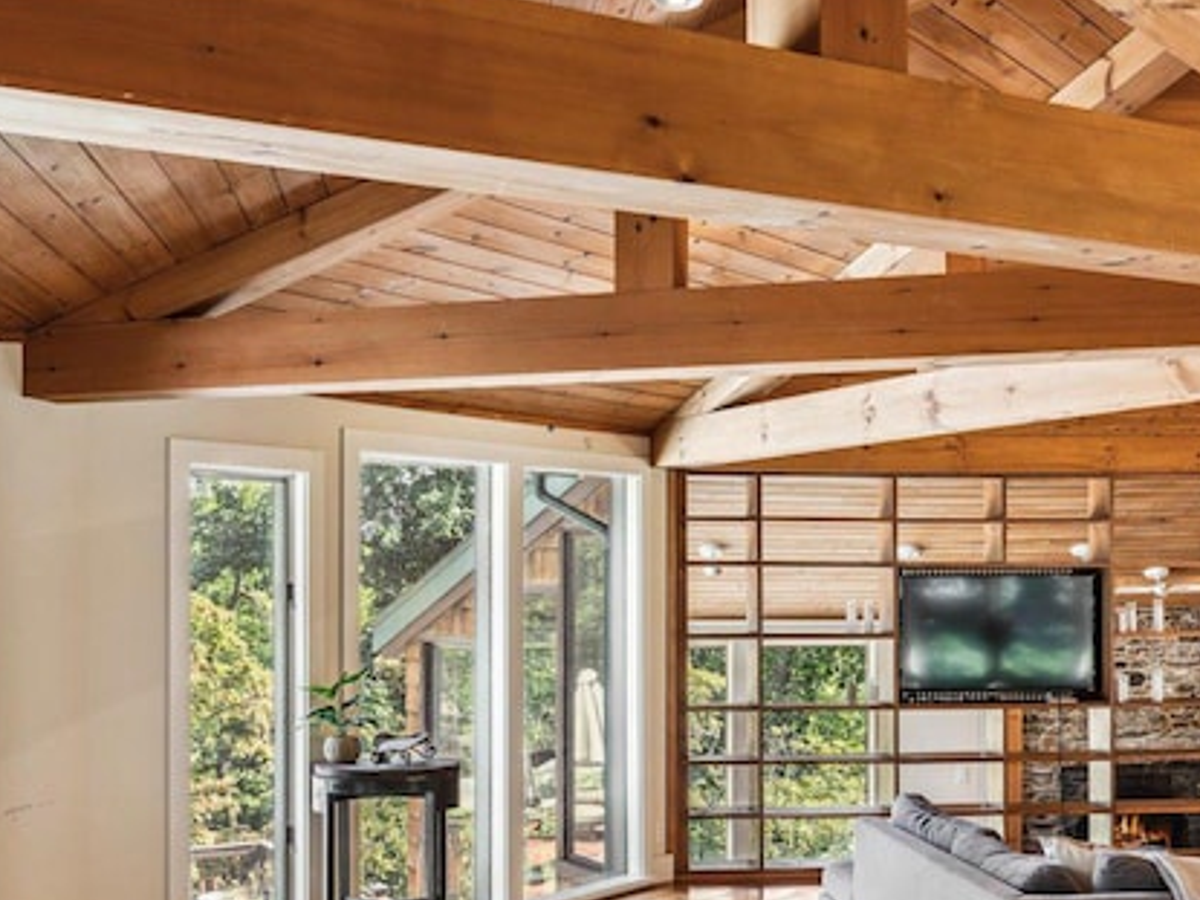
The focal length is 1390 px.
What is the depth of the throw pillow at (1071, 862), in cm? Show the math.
Endpoints: (1038, 836), (1093, 889)
True size ~ 23.2 cm
Size in pixels = sqrt((1093 - 1038)**2 + (889 - 836)**2) = 76 px
Depth = focal length * true size / size in pixels = 1390 * 23.2 / 76 = 424.3 cm
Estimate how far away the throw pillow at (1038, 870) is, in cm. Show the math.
Endpoints: (980, 866), (1080, 880)
True size ~ 29.0 cm
Size in pixels = sqrt((1080 - 980)**2 + (880 - 866)**2) = 101 px
Depth = focal length * true size / size in pixels = 1390 * 29.0 / 101 = 399.1 cm
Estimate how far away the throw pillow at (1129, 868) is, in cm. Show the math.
Endpoints: (1092, 878), (1163, 878)
True size ~ 20.4 cm
Size in pixels = 1163 - 1092 = 71 px
Depth = focal length * true size / size in pixels = 1390 * 20.4 / 71 = 399.4 cm
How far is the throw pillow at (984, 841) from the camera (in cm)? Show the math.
Endpoints: (955, 832), (1010, 854)
True size ~ 19.3 cm
Size in pixels = sqrt((1010 - 955)**2 + (854 - 832)**2) = 59 px
Depth = focal length * true size / size in pixels = 1390 * 19.3 / 59 = 454.7 cm
